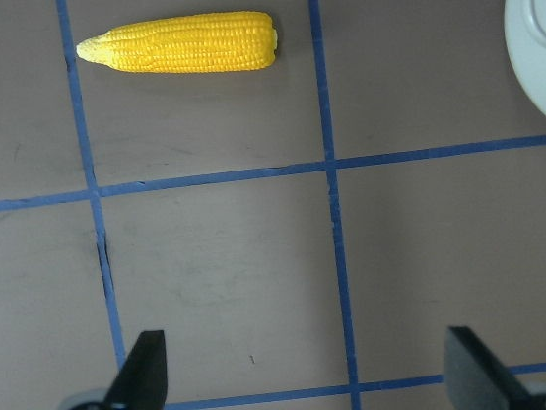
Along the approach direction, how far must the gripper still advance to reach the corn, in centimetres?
25.3
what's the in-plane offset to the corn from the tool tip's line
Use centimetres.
8.8 to the left, 14.7 up
